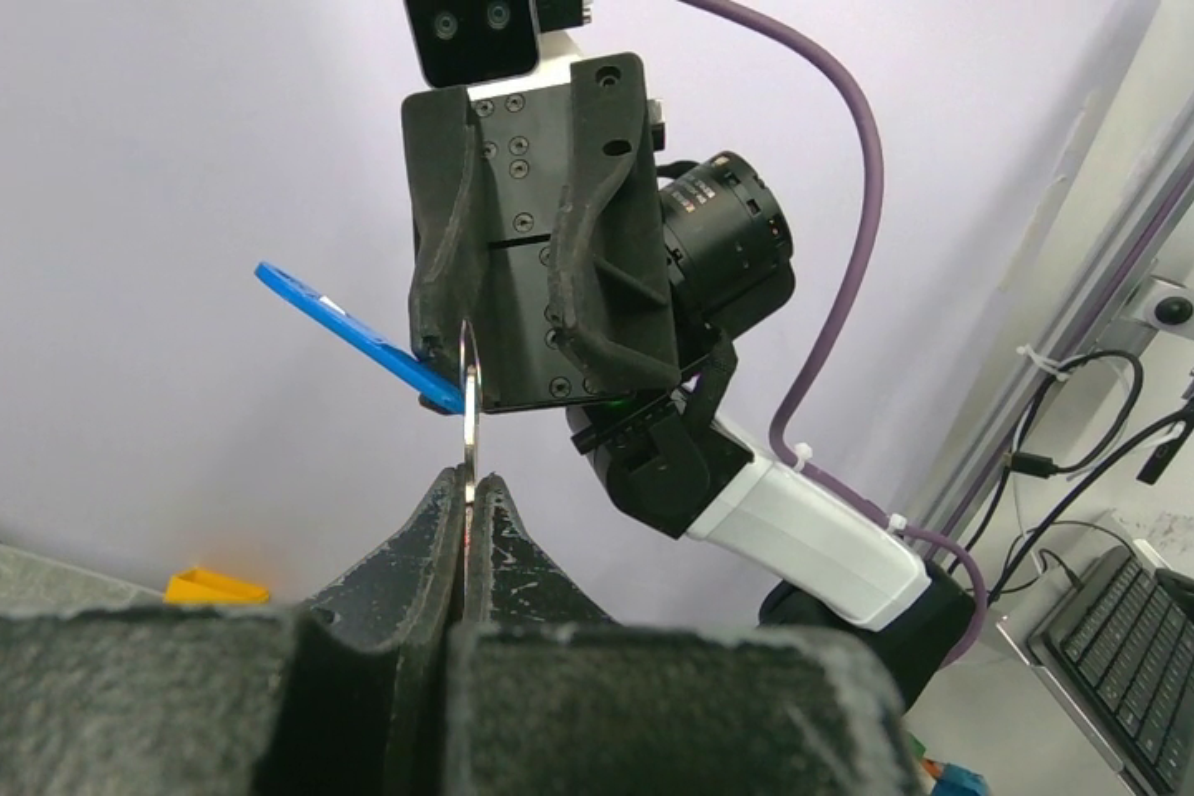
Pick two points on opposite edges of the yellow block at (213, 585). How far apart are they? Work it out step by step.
Actual size ~ 9.4 cm
Endpoints: (168, 585), (252, 585)
Apparent size = 252 - 168 = 84 px
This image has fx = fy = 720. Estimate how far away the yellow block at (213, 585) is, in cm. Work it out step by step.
Depth = focal length * actual size / apparent size = 720 * 9.4 / 84 = 80.6 cm
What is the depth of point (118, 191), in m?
0.684
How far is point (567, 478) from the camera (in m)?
0.759
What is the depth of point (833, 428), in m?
0.743
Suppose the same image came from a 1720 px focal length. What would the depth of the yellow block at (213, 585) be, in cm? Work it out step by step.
Depth = focal length * actual size / apparent size = 1720 * 9.4 / 84 = 192.5 cm
